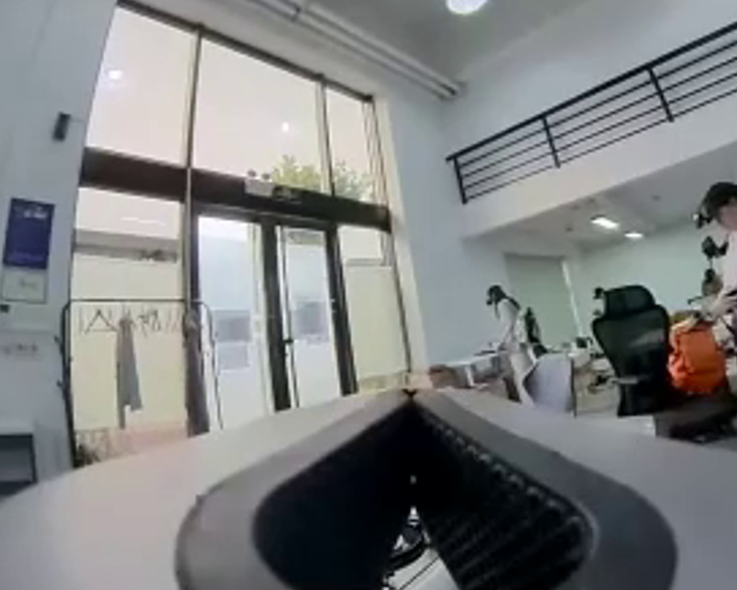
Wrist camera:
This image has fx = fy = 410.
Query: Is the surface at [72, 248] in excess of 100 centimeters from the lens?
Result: Yes
